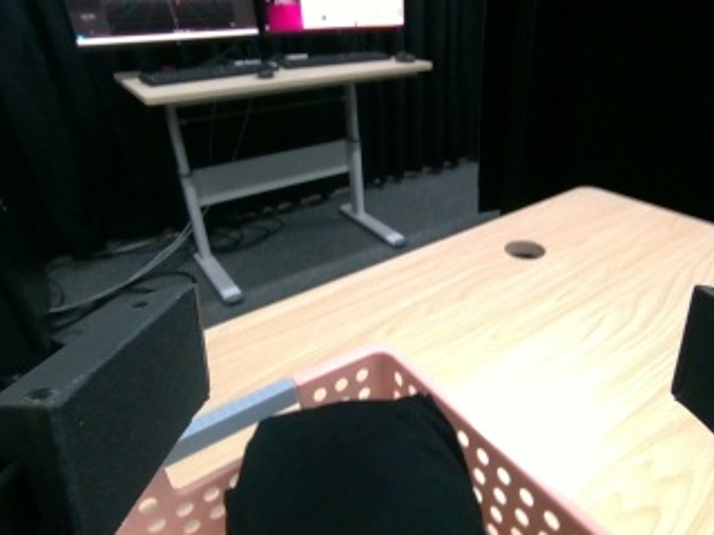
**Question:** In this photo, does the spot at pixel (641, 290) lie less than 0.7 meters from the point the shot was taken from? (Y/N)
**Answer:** Y

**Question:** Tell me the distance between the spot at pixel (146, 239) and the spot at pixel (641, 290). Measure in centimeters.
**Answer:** About 219.2 centimeters, straight-line.

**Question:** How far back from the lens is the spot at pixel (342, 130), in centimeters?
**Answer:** Around 237.1 centimeters.

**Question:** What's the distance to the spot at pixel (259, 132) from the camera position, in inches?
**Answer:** Maybe 86.2 inches.

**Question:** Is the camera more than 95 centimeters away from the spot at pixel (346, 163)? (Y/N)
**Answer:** Y

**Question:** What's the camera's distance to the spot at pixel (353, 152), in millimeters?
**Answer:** Close to 2175 millimeters.

